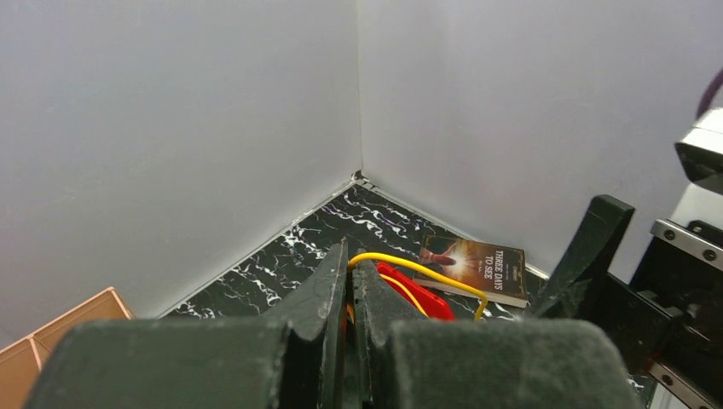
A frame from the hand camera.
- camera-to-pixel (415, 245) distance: 810 millimeters
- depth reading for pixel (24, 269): 537 millimeters
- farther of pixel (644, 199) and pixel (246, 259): pixel (246, 259)
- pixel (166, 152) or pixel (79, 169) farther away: pixel (166, 152)
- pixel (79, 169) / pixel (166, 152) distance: 127 millimeters
